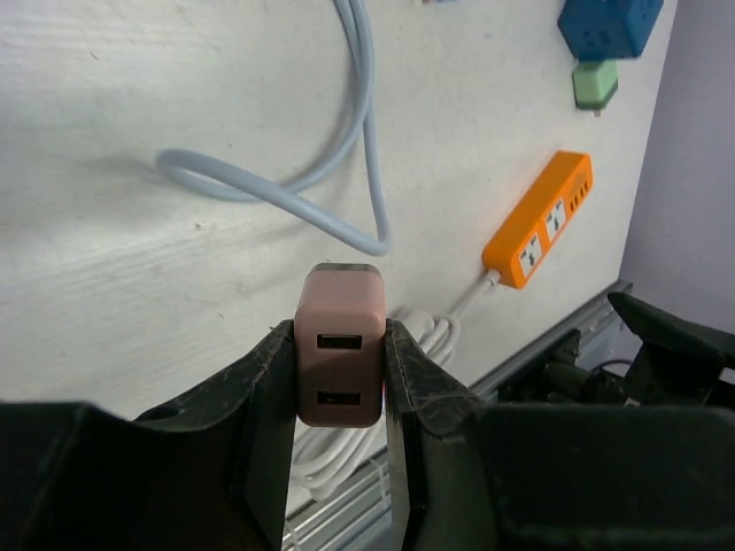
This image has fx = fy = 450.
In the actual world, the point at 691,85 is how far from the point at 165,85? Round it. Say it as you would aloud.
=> Seventy centimetres.
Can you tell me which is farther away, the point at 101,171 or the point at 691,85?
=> The point at 691,85.
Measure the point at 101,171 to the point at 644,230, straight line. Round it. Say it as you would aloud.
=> Seventy-seven centimetres.
